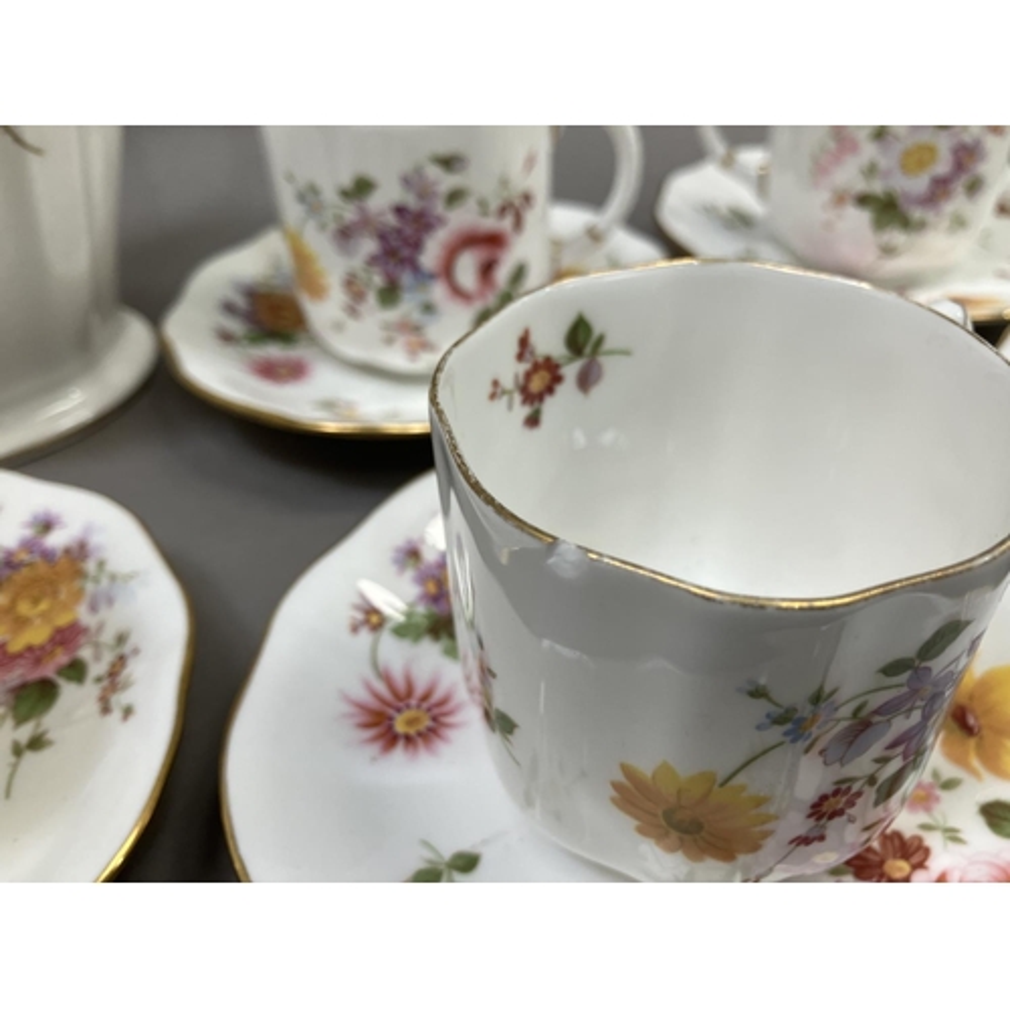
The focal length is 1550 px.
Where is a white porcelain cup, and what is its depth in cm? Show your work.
Location: (421, 227)
Endpoints: (291, 255), (639, 182)
Size in the image = √((639 - 291)² + (255 - 182)²) = 356 px
Physical size ≈ 8.8 cm
Depth = focal length × physical size / size in the image = 1550 × 8.8 / 356 = 38.3 cm
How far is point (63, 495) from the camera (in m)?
0.35
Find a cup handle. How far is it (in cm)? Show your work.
Location: (615, 198)
Endpoints: (576, 261), (641, 134)
Size in the image = √((641 - 576)² + (261 - 134)²) = 143 px
Physical size ≈ 3.9 cm
Depth = focal length × physical size / size in the image = 1550 × 3.9 / 143 = 42.3 cm
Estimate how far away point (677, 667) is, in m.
0.25
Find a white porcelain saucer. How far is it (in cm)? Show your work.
Location: (287, 364)
Endpoints: (170, 364), (663, 255)
Size in the image = √((663 - 170)² + (364 - 255)²) = 505 px
Physical size ≈ 13.6 cm
Depth = focal length × physical size / size in the image = 1550 × 13.6 / 505 = 41.7 cm
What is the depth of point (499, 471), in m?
0.32
